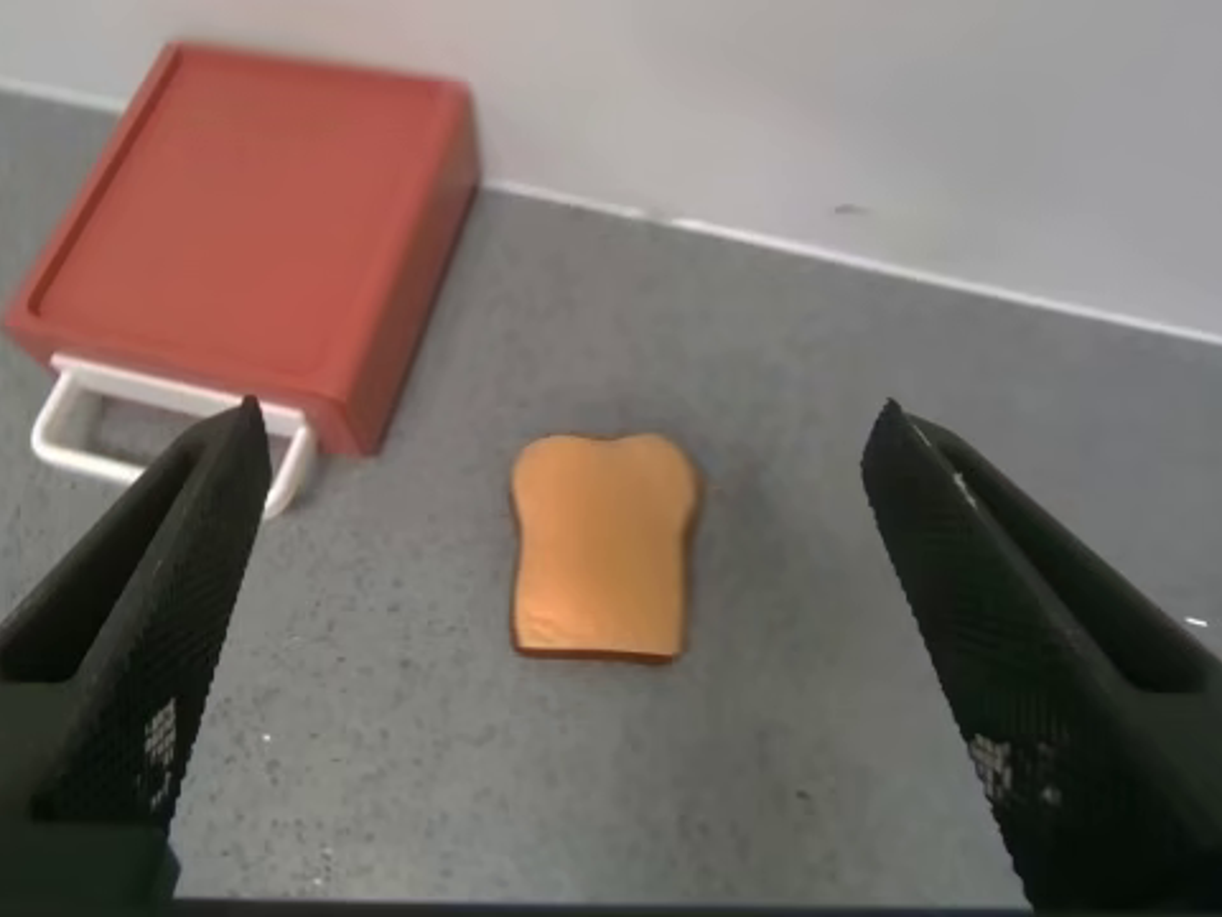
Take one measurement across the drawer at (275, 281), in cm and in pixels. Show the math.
True size ~ 20.4 cm
Edge pixels: (73, 206), (421, 335)
Size in pixels = sqrt((421 - 73)**2 + (335 - 206)**2) = 371 px
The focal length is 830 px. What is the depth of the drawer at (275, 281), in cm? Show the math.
Depth = focal length * true size / size in pixels = 830 * 20.4 / 371 = 45.6 cm
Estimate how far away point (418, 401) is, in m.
0.48
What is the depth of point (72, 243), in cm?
44.9
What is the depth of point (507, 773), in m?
0.39
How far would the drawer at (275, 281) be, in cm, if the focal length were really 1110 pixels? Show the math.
Depth = focal length * true size / size in pixels = 1110 * 20.4 / 371 = 61.0 cm
